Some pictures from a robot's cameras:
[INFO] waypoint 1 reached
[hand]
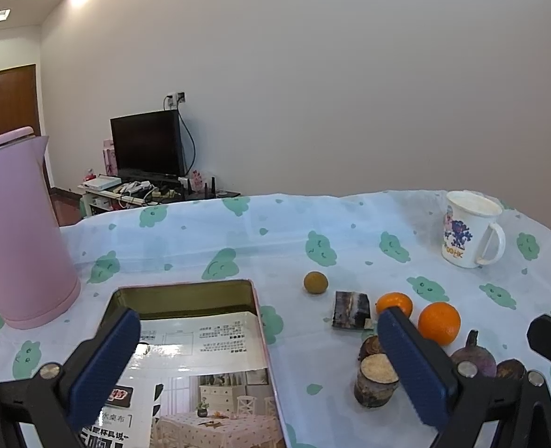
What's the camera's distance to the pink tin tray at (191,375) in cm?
21.9
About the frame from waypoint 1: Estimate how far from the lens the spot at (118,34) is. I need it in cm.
171.2
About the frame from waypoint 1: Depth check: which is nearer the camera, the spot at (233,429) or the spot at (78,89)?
spot at (233,429)
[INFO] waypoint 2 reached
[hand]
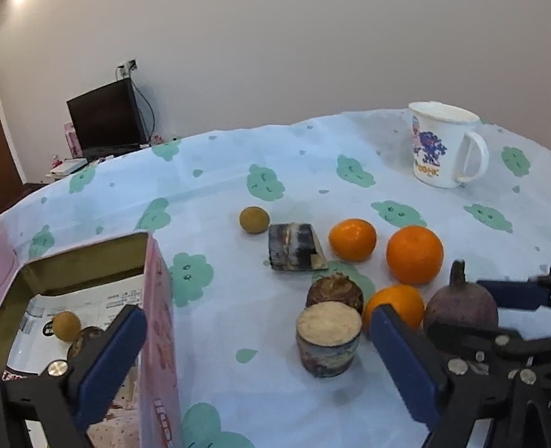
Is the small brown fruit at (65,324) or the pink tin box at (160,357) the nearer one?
pink tin box
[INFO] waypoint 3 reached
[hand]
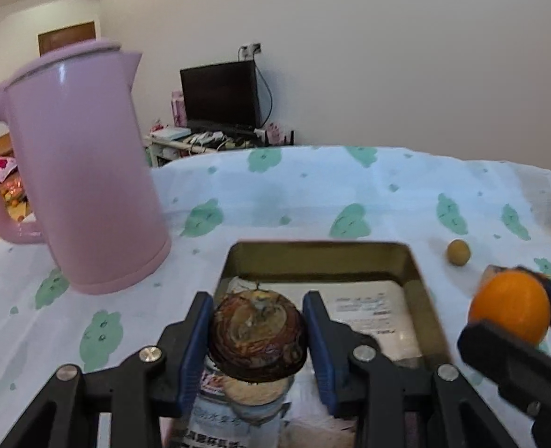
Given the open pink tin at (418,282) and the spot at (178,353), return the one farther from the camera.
open pink tin at (418,282)
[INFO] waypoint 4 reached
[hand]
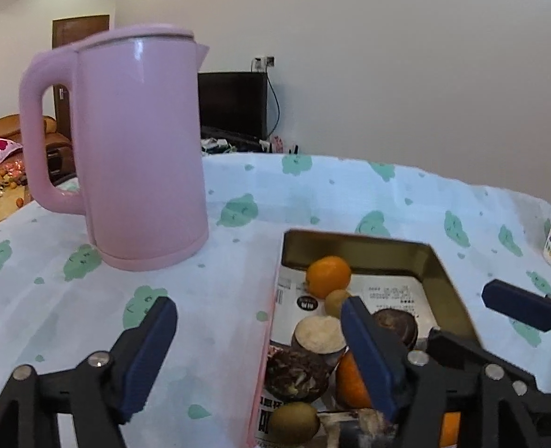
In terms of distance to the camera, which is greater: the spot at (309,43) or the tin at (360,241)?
spot at (309,43)
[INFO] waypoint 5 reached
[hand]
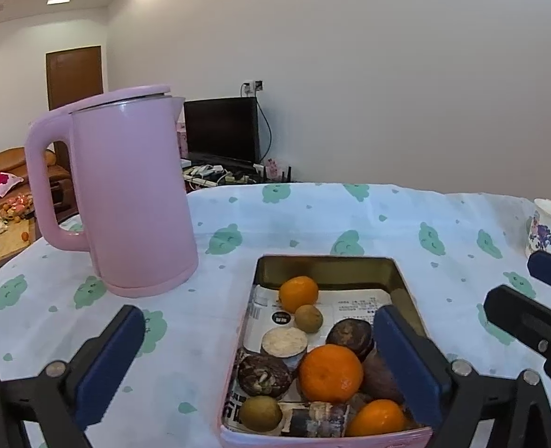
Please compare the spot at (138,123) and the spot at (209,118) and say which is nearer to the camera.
spot at (138,123)
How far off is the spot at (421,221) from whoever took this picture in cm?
42.5
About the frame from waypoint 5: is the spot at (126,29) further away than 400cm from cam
no
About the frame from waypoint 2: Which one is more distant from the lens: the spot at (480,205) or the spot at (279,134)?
spot at (279,134)
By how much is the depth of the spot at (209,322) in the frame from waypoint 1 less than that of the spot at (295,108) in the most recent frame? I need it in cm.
134.2
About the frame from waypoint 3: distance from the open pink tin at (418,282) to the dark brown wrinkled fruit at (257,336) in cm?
14.7
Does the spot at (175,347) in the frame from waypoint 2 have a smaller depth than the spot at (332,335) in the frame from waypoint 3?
no
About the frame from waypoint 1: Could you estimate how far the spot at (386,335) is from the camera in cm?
10.0
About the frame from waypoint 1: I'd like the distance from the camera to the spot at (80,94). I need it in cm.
219.5
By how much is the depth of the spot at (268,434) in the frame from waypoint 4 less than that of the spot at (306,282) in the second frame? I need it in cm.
8.9
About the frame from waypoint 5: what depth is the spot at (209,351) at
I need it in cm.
23.2
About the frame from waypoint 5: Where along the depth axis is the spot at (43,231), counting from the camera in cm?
24.3
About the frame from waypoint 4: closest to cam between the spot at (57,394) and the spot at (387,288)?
spot at (57,394)
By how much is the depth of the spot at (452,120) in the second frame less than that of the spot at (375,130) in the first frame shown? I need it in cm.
97.1
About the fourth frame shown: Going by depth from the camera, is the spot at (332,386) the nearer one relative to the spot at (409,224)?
yes
